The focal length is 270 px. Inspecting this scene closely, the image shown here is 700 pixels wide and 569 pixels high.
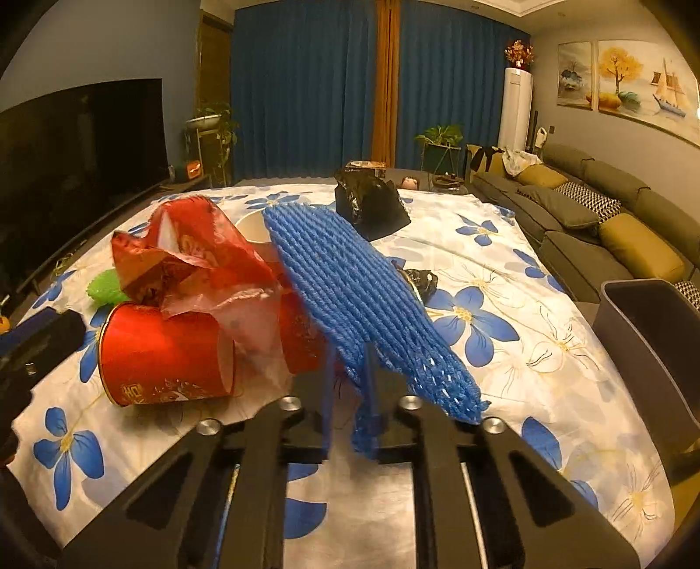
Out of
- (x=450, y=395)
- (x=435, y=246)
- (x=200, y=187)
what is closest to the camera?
(x=450, y=395)

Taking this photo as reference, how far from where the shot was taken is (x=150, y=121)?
120.9 centimetres

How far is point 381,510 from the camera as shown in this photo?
10.6 centimetres

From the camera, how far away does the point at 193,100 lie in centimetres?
177.1

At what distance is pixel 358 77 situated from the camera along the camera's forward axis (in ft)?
7.823

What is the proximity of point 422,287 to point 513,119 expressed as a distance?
129.22 inches

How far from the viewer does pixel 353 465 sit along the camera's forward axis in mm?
129

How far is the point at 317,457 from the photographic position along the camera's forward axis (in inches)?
2.53

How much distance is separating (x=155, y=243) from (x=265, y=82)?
339.7 cm

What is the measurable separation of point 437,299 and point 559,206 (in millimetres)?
1776

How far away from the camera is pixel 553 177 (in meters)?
1.671

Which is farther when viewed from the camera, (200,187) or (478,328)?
(200,187)

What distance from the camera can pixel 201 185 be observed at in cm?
182.0

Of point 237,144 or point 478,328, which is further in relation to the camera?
point 237,144

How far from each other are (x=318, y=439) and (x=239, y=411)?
4.41 inches

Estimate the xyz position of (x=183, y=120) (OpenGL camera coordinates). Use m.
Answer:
(-1.466, 1.477, -1.735)

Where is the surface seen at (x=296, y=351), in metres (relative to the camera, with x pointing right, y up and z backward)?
(-0.030, -0.038, -0.151)
